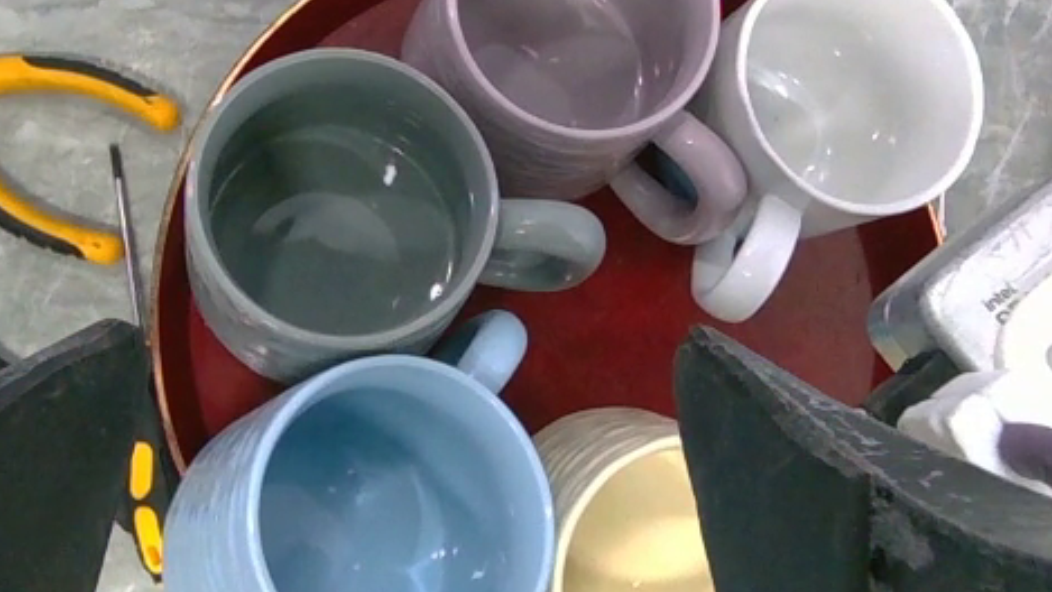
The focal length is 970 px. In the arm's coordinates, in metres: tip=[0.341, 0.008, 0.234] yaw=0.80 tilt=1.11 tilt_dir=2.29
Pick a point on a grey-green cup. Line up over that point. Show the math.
Grey-green cup: pixel (337, 209)
Where the gripper would land: (348, 383)
Gap right in the picture ≈ -0.001 m
Gap up in the picture ≈ 0.069 m
Picture right, in the arm's axes = (cos(yaw), sin(yaw)) = (cos(0.80), sin(0.80)) = (0.697, 0.717)
Picture up, in the arm's axes = (-sin(yaw), cos(yaw)) = (-0.717, 0.697)
Move = gap right × picture right + gap up × picture up = -0.001 × (0.697, 0.717) + 0.069 × (-0.717, 0.697) = (-0.050, 0.047) m
New position = tip + move = (0.341, 0.008) + (-0.050, 0.047) = (0.291, 0.055) m
Distance to move = √((-0.050)² + 0.047²) = 0.069 m
Already lined up (within 0.02 m)? 0.069 ≥ 0.02, so no
